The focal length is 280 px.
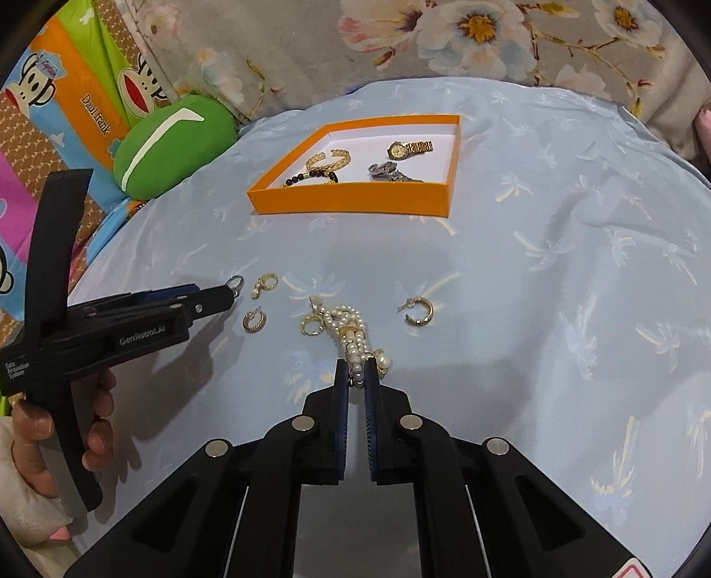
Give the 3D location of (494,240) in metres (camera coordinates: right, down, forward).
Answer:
(0.102, -0.037, 0.187)

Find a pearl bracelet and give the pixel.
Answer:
[349,328]

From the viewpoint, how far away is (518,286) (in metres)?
0.154

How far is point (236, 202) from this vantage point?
1.110ft

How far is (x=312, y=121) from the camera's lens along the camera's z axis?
46.7 cm

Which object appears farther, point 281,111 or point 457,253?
point 281,111

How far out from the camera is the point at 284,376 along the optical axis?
15.5cm

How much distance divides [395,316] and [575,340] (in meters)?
0.110

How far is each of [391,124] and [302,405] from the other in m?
0.372

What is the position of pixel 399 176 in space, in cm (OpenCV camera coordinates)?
(4.3, -11.2, 25.8)

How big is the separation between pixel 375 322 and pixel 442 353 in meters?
0.044

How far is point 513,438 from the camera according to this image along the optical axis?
0.100 meters

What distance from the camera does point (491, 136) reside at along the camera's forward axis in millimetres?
294

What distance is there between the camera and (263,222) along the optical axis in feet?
0.910

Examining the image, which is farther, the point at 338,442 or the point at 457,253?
the point at 457,253

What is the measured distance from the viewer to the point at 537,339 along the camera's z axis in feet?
0.414

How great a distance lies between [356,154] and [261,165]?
17.8 cm

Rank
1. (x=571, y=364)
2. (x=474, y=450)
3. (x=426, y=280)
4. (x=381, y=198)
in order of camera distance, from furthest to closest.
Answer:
(x=381, y=198) > (x=426, y=280) > (x=571, y=364) > (x=474, y=450)
